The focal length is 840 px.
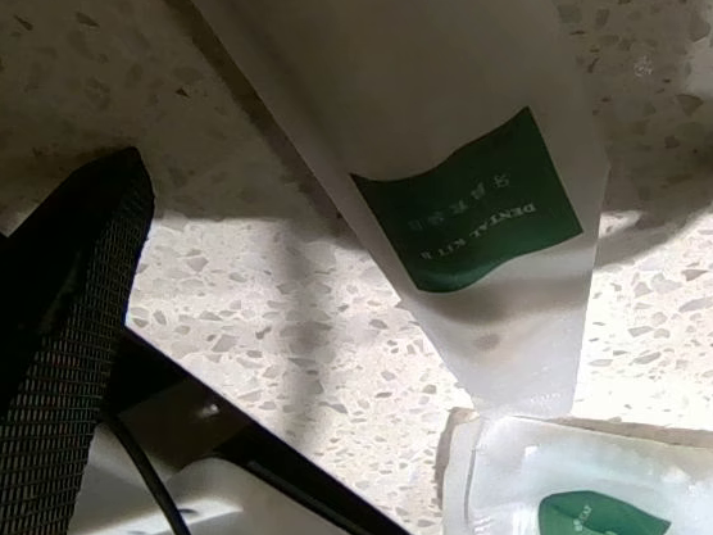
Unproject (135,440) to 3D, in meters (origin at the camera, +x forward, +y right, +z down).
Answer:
(0.339, -0.088, 0.068)

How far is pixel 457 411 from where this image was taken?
0.606 ft

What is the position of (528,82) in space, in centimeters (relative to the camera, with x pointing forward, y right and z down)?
(10.7, 2.2, -2.4)

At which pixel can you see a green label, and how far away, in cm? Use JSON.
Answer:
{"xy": [473, 205], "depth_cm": 12.0}

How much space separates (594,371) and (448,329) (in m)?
0.046

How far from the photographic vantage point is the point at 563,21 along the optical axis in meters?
0.107

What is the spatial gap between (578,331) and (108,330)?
8.3 cm

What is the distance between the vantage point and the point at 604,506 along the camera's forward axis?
0.634 feet

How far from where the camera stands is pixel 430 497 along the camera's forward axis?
219 mm

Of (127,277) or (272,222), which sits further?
(272,222)

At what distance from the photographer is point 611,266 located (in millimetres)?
145

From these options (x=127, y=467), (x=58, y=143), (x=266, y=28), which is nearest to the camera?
(x=266, y=28)

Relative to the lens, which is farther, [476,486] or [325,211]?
[476,486]

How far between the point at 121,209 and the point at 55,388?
0.094ft

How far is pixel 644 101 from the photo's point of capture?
4.61 inches

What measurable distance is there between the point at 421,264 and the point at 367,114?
0.097 feet

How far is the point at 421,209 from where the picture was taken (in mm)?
118

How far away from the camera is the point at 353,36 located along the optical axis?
9.9 centimetres
